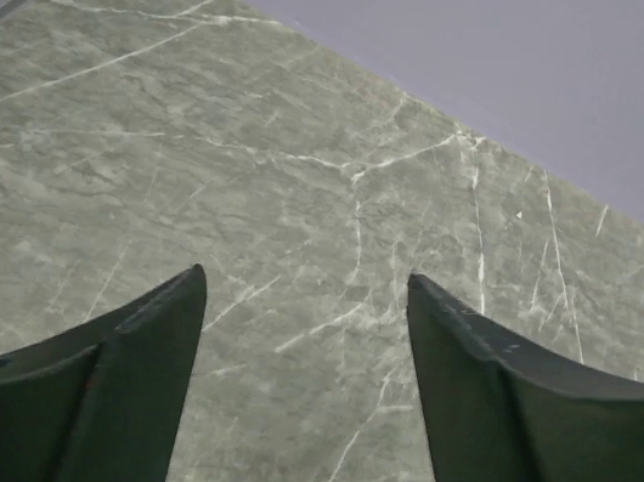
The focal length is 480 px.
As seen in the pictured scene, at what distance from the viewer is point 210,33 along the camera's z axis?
462mm

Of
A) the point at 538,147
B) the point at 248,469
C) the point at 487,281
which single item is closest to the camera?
the point at 248,469

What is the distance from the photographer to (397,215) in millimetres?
436

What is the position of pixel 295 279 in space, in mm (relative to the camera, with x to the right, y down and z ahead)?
(-20, 29, 366)

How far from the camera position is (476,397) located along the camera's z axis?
0.084m

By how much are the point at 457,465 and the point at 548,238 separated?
460 mm

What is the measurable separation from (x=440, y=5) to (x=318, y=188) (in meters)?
0.221

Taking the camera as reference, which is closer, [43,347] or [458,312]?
[43,347]

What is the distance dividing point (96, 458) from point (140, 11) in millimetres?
462

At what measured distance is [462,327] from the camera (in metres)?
0.099

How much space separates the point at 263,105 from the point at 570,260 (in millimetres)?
352

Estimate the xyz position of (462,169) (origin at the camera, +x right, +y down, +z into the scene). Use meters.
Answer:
(0.149, -0.076, 0.502)

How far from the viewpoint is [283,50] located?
1.606 ft

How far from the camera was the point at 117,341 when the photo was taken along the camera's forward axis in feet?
0.292

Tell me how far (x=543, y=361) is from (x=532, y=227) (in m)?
0.457

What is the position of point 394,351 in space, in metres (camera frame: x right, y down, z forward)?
(0.055, 0.084, 0.367)

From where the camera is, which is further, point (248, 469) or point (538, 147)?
point (538, 147)

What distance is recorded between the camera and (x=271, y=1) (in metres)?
0.502

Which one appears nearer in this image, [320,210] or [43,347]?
[43,347]

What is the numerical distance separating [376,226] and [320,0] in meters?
0.251

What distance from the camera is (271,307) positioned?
0.348 m

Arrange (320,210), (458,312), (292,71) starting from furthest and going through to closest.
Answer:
(292,71), (320,210), (458,312)

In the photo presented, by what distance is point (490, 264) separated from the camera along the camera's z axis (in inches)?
17.73
